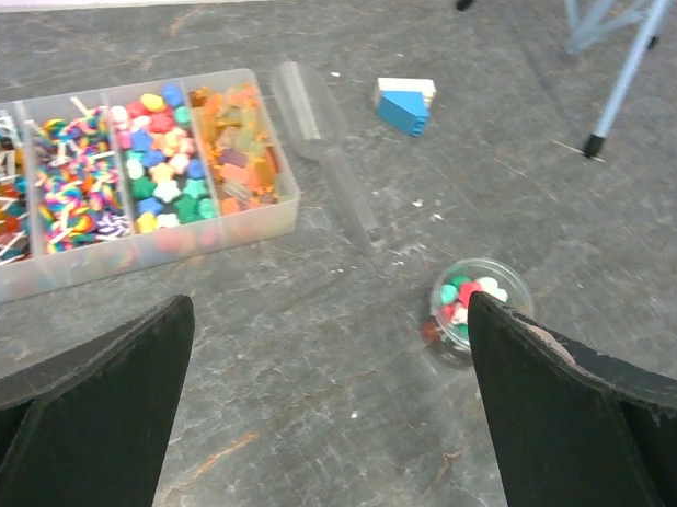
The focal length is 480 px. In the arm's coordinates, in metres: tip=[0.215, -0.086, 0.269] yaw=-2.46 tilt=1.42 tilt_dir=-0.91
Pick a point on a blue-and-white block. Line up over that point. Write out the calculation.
Blue-and-white block: at (400, 107)
Where the gripper would land: (291, 438)
Error right in the picture ~ 0.105 m
Error up in the picture ~ 0.339 m
Picture right, in the arm's axes = (cos(yaw), sin(yaw)) = (cos(-2.46), sin(-2.46)) = (-0.777, -0.630)
Picture up, in the arm's axes = (-sin(yaw), cos(yaw)) = (0.630, -0.777)
Move = error right * picture right + error up * picture up = 0.105 * (-0.777, -0.630) + 0.339 * (0.630, -0.777) = (0.132, -0.330) m
Target = tip + move = (0.215, -0.086) + (0.132, -0.330) = (0.347, -0.416) m
Length of the move = sqrt(0.132**2 + (-0.330)**2) = 0.355 m
Lined up to begin with (within 0.02 m)? 0.355 >= 0.02, so no
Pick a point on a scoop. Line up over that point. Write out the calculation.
Scoop: at (316, 124)
Where the gripper would land: (291, 438)
Error right in the picture ~ 0.013 m
Error up in the picture ~ 0.319 m
Picture right, in the arm's axes = (cos(yaw), sin(yaw)) = (cos(-2.46), sin(-2.46)) = (-0.777, -0.630)
Picture up, in the arm's axes = (-sin(yaw), cos(yaw)) = (0.630, -0.777)
Move = error right * picture right + error up * picture up = 0.013 * (-0.777, -0.630) + 0.319 * (0.630, -0.777) = (0.191, -0.256) m
Target = tip + move = (0.215, -0.086) + (0.191, -0.256) = (0.406, -0.342) m
Length of the move = sqrt(0.191**2 + (-0.256)**2) = 0.319 m
Lined up to begin with (within 0.02 m)? 0.319 >= 0.02, so no
